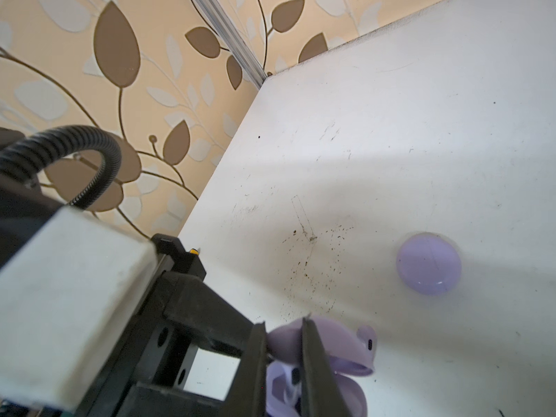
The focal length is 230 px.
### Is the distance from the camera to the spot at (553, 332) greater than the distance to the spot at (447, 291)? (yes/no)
no

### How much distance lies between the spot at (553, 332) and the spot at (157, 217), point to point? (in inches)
24.8

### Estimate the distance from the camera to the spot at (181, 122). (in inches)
23.2

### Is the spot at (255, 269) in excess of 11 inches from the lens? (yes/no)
yes

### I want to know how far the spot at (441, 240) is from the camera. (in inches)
8.0

